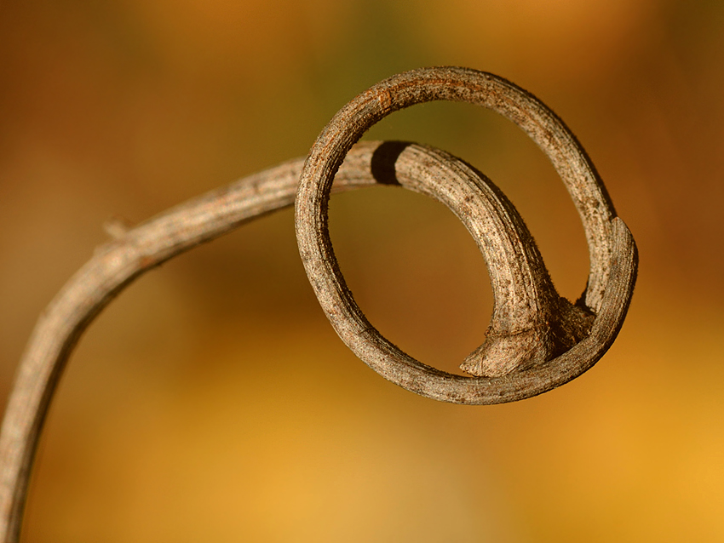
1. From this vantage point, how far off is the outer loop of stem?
~54 millimeters
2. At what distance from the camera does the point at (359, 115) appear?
~52 millimeters
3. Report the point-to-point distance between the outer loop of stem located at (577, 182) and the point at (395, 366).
~20 millimeters
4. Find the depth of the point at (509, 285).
~51 millimeters
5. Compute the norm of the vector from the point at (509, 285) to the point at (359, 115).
~16 millimeters
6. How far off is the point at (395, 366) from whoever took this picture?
~50 millimeters
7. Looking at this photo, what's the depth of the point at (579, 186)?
~54 millimeters
